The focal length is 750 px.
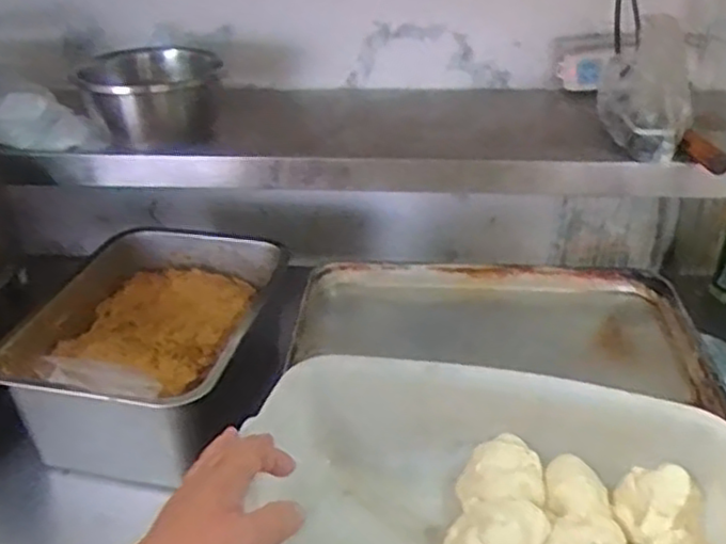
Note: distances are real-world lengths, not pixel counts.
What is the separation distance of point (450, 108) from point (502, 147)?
0.097 m

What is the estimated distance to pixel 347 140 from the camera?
3.209 feet

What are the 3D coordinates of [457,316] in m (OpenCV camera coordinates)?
(0.109, 0.051, 0.874)

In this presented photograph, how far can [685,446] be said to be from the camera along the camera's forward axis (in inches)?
22.31

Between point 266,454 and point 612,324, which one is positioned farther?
point 612,324

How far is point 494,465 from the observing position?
0.580 metres

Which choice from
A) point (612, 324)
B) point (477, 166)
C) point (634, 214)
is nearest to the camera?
point (612, 324)

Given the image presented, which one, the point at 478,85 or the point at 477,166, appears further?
the point at 478,85

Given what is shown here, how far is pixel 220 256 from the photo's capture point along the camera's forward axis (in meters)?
1.054

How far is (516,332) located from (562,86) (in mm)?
448

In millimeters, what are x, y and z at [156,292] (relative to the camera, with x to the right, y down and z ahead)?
(-285, 29, 1025)

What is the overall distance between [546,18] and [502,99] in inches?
4.92

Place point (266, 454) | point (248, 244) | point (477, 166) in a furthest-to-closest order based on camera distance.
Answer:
1. point (248, 244)
2. point (477, 166)
3. point (266, 454)

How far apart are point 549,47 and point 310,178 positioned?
44.2 centimetres

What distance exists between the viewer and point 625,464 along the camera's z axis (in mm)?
596

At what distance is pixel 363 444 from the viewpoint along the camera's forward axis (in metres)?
0.627

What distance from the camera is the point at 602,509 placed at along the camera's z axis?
560mm

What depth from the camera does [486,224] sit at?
1.266 m

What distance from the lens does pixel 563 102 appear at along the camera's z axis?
110.2 cm

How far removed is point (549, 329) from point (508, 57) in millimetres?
462

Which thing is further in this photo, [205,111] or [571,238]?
[571,238]

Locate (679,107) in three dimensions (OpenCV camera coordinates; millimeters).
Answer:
(351, -183, 849)

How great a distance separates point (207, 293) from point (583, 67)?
1.993 ft
